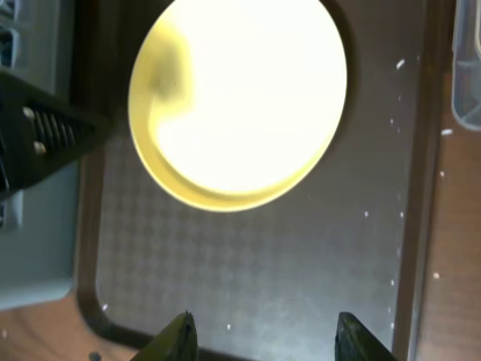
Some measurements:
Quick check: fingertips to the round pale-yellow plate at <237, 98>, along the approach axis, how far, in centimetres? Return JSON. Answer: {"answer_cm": 25}
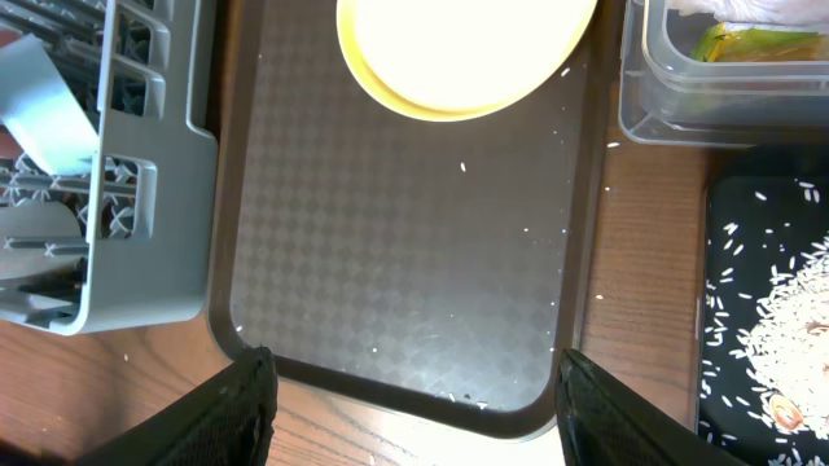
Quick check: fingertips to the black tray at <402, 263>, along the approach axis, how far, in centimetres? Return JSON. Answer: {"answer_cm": 21}
